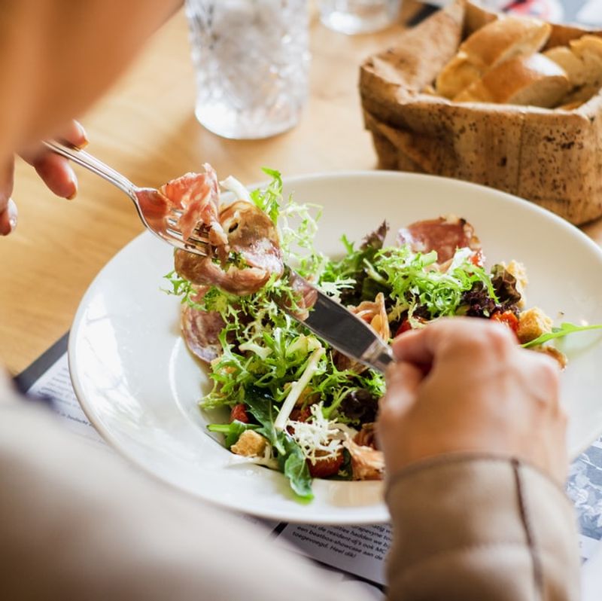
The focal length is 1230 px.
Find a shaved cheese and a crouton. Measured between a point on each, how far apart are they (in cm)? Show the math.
Shaved cheese: pixel (298, 389), depth ≈ 67.5 cm
Crouton: pixel (533, 324), depth ≈ 69.6 cm
Difference across the image ≈ 13.7 cm
Depth difference = 69.6 − 67.5 = 2.1 cm
Total distance = √(difference across the image² + depth difference²) = √(13.7² + 2.1²) = 13.9 cm
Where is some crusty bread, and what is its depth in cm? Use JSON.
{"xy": [490, 51], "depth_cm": 87.8}
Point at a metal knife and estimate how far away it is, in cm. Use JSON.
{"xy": [339, 326], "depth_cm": 66.0}
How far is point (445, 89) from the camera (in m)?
0.89
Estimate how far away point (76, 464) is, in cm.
41.8
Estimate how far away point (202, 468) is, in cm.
63.1
